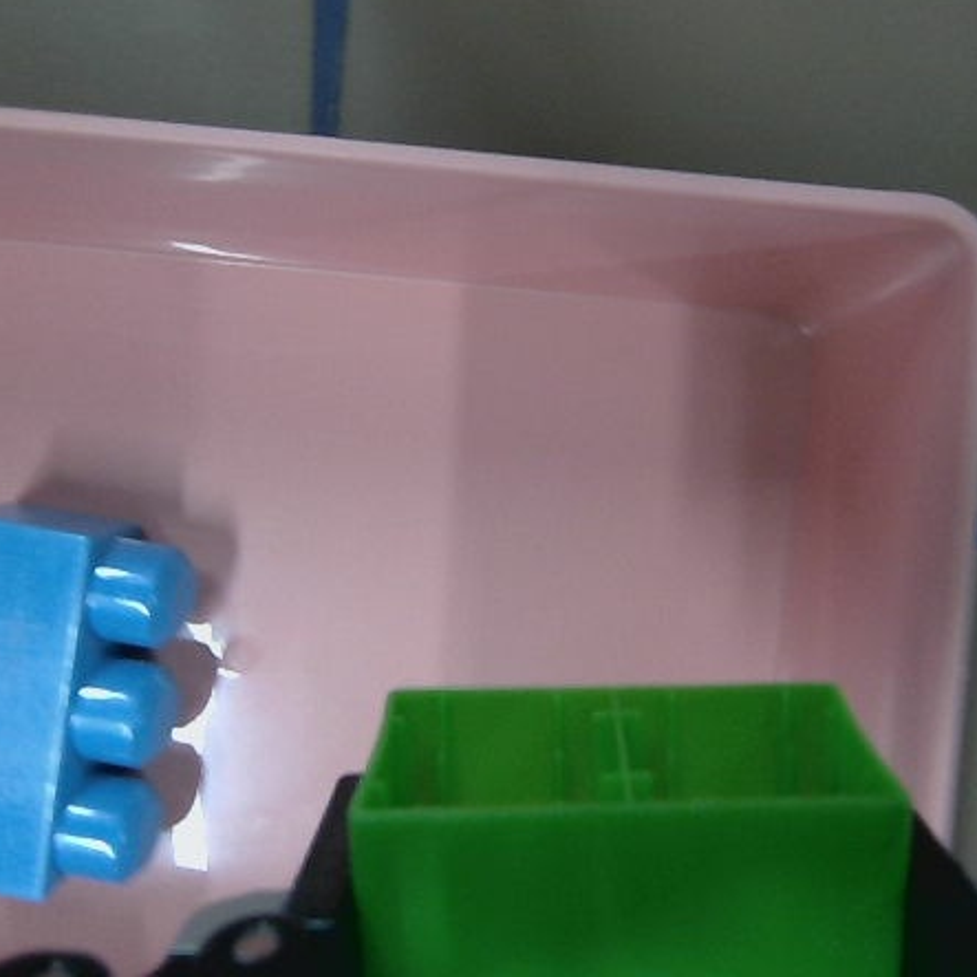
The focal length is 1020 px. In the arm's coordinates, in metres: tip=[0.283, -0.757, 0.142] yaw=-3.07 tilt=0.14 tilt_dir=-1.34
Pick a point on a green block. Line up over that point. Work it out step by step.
Green block: at (631, 834)
Where the gripper would land: (611, 823)
Offset right in the picture ≈ 0.001 m
Offset up in the picture ≈ 0.012 m
Picture right, in the arm's axes = (cos(yaw), sin(yaw)) = (cos(-3.07), sin(-3.07)) = (-0.997, -0.072)
Picture up, in the arm's axes = (-sin(yaw), cos(yaw)) = (0.072, -0.997)
Move = offset right × picture right + offset up × picture up = 0.001 × (-0.997, -0.072) + 0.012 × (0.072, -0.997) = (0.000, -0.012) m
Goal = tip + move = (0.283, -0.757) + (0.000, -0.012) = (0.283, -0.769) m
Distance to move = √(0.000² + (-0.012)²) = 0.012 m
Lined up before moving (within 0.02 m)? 0.012 < 0.02, so yes
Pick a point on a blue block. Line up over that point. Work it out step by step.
Blue block: at (56, 735)
Where the gripper would land: (611, 823)
Offset right in the picture ≈ -0.140 m
Offset up in the picture ≈ -0.009 m, ignoring height (the point only appears above the landing spot because of the viewpoint)
Picture right, in the arm's axes = (cos(yaw), sin(yaw)) = (cos(-3.07), sin(-3.07)) = (-0.997, -0.072)
Picture up, in the arm's axes = (-sin(yaw), cos(yaw)) = (0.072, -0.997)
Move = offset right × picture right + offset up × picture up = -0.140 × (-0.997, -0.072) + (-0.009) × (0.072, -0.997) = (0.139, 0.019) m
Goal = tip + move = (0.283, -0.757) + (0.139, 0.019) = (0.422, -0.738) m
Distance to move = √(0.139² + 0.019²) = 0.140 m
Lined up before moving (within 0.02 m)? 0.140 ≥ 0.02, so no
